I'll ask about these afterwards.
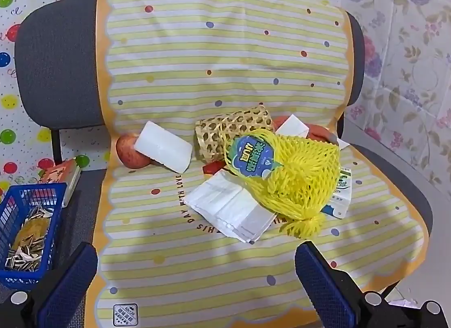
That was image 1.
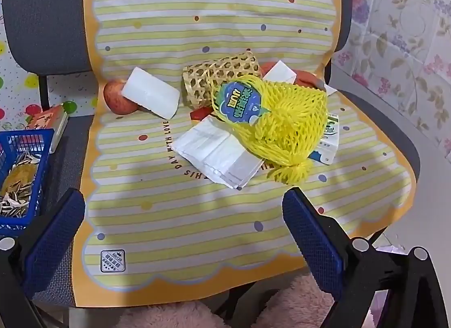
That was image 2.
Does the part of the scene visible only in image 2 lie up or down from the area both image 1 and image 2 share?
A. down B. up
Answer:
A
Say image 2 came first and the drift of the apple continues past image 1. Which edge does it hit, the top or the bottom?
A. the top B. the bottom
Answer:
B
